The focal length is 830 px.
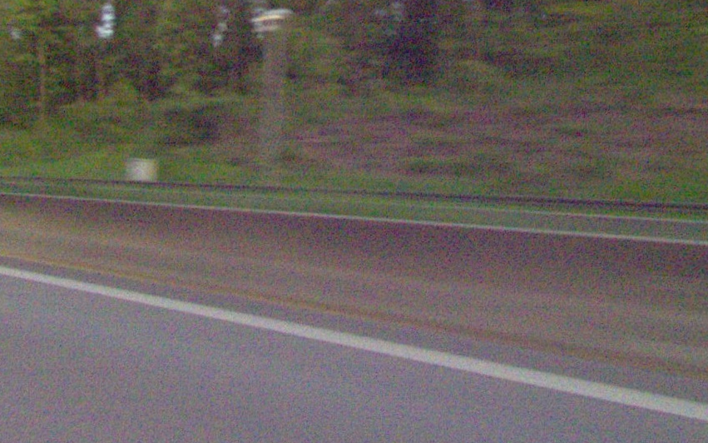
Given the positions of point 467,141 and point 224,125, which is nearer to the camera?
point 467,141

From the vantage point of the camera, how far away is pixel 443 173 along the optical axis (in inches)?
1408

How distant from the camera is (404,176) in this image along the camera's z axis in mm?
36636

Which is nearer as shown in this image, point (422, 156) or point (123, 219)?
point (123, 219)

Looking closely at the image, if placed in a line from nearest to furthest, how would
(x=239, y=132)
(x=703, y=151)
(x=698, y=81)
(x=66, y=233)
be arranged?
(x=66, y=233) < (x=703, y=151) < (x=698, y=81) < (x=239, y=132)

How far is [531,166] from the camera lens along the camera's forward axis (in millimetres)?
33488

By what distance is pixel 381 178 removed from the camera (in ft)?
122

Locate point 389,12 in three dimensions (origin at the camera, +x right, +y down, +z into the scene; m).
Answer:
(3.40, -19.08, 76.45)

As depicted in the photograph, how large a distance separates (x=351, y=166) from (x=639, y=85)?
1353 cm

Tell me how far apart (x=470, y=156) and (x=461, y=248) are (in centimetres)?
3031

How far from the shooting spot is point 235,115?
49.1 m

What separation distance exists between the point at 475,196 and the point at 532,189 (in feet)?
7.02

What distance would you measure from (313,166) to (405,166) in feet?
18.8

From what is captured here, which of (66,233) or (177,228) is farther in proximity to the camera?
(66,233)

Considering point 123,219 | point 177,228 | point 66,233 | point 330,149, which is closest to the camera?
point 177,228

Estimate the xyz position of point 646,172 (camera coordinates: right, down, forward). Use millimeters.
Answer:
(10280, -1689, 29143)

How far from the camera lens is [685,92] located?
33770 millimetres

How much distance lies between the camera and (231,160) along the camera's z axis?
148ft

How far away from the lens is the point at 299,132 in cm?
4580

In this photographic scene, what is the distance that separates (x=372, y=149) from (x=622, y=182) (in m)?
14.3

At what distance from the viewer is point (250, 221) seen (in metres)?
8.35

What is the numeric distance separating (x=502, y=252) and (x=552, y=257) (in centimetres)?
42

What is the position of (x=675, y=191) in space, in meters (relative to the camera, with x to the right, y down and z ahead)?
(10.49, -0.97, 27.13)
